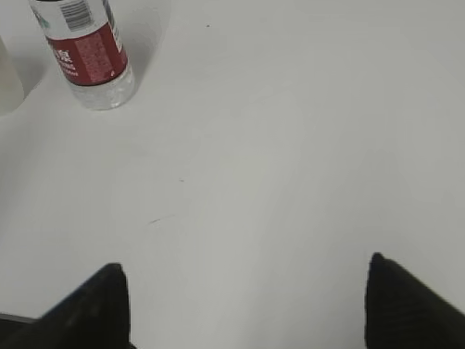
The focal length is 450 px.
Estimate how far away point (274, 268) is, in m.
0.354
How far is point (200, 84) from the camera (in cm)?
47.9
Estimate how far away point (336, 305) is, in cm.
33.5
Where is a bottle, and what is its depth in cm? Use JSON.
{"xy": [86, 51], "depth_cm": 40.1}
